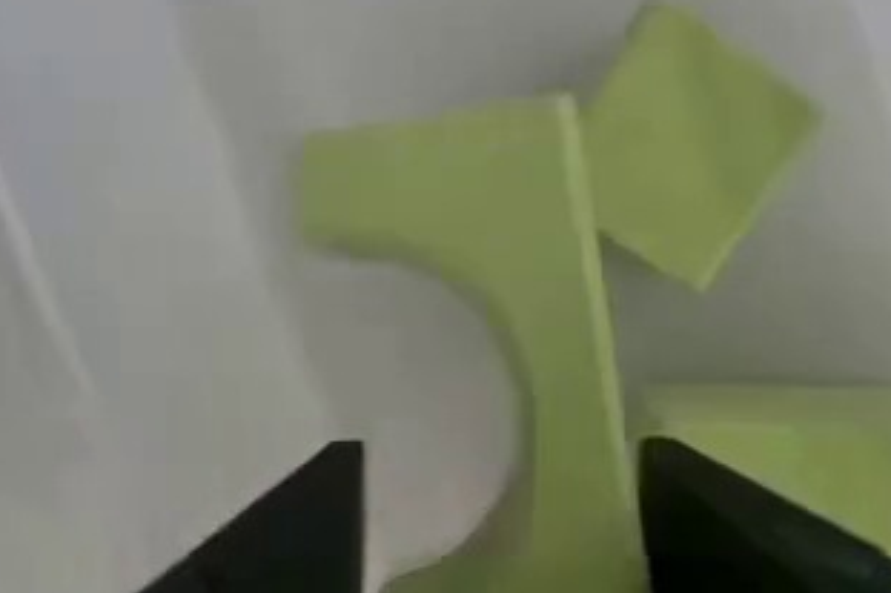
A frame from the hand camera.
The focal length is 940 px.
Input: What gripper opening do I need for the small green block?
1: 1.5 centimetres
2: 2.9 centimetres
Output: 2
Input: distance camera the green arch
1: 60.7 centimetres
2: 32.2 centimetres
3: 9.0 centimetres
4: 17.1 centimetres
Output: 3
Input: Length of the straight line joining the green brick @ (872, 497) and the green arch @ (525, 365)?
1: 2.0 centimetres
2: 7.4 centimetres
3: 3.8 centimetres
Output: 2
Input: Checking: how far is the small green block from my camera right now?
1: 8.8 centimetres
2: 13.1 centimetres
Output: 2
